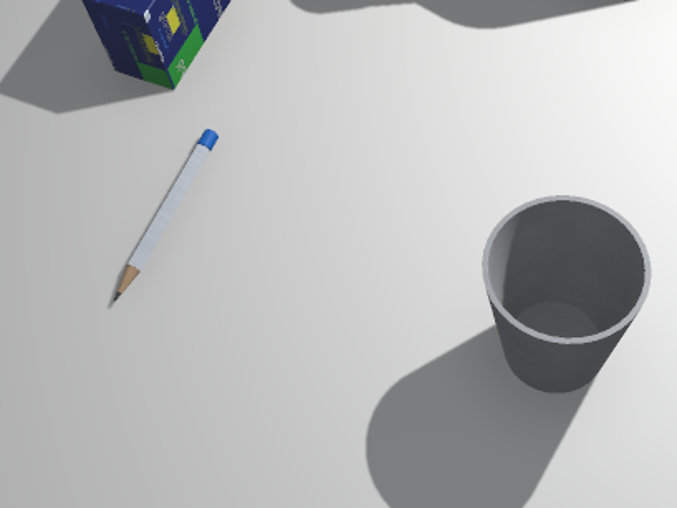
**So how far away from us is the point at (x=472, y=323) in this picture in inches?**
~25.5 inches.

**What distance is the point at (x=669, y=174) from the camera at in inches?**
~26.8 inches.

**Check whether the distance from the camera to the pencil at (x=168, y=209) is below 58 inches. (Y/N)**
Y.

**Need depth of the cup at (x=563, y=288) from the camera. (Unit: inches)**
~24.9 inches.

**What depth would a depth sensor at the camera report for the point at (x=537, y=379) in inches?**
~23.8 inches.

